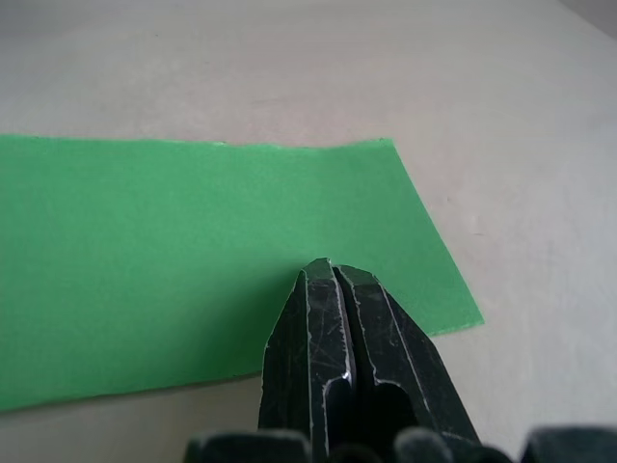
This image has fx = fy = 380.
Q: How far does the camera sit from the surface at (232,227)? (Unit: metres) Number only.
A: 0.112
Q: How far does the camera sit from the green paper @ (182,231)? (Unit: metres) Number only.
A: 0.107
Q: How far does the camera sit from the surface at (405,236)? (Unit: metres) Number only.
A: 0.119
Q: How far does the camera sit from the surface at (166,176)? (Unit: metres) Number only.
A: 0.114
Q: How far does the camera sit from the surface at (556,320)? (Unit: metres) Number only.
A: 0.109
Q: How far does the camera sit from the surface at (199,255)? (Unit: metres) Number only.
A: 0.105
